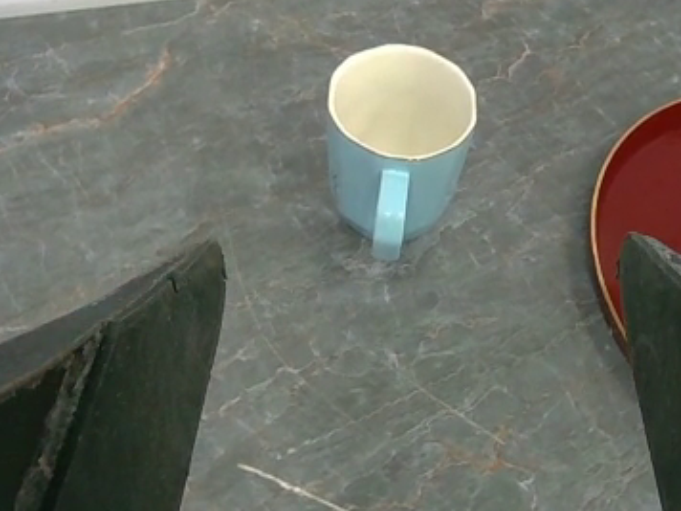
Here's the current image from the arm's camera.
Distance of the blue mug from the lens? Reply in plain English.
Looks like 45.5 centimeters.

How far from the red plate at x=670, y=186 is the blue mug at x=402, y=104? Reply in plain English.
Just about 21.2 centimeters.

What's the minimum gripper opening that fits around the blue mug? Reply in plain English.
7.5 centimeters or so.

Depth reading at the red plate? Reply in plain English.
Estimated at 53.7 centimeters.

